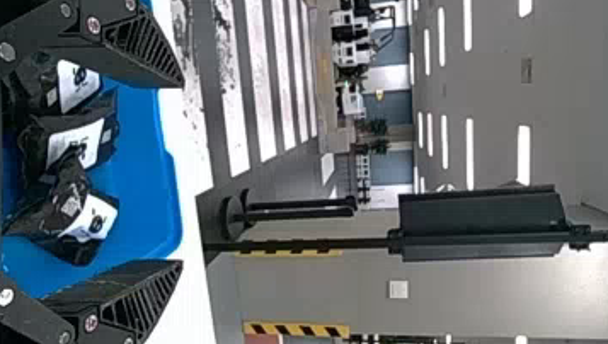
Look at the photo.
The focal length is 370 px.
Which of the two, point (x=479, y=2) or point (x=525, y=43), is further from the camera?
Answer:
point (x=479, y=2)
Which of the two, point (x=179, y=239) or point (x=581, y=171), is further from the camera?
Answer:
point (x=581, y=171)
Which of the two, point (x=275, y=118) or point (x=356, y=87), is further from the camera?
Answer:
point (x=356, y=87)
